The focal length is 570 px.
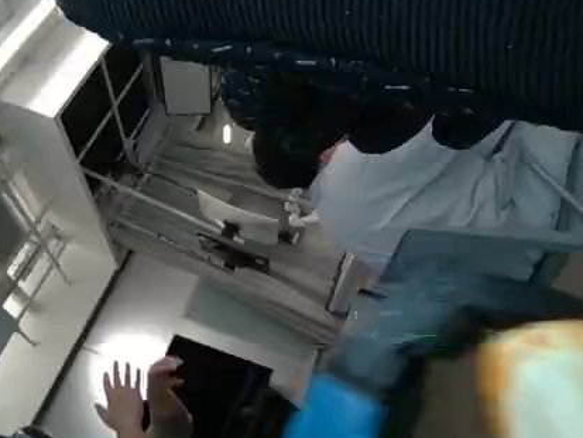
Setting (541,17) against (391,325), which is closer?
(541,17)

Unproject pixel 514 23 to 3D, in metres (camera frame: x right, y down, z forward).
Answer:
(0.041, -0.036, 0.103)

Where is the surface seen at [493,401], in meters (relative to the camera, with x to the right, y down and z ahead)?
(0.060, 0.054, 0.168)

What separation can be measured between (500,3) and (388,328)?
0.106 metres

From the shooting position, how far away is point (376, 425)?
17.7 centimetres

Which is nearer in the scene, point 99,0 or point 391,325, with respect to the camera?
point 99,0

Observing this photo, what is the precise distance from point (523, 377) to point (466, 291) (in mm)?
32

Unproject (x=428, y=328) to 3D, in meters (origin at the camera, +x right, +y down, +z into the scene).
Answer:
(0.043, 0.034, 0.176)

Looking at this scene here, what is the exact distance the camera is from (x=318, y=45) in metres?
0.114

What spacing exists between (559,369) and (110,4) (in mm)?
150

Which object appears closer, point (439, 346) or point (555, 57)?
point (555, 57)

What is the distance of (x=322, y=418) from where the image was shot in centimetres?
18.1

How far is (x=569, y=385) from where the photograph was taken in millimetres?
158

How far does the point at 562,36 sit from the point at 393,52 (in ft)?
0.101

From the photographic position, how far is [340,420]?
17.8cm

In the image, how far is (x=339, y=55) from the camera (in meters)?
0.113

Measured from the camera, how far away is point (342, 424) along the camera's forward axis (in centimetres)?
17.8

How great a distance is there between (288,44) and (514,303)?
114 mm

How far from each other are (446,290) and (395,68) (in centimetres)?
9.3

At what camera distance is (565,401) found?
157mm

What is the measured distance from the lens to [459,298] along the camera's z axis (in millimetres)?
181
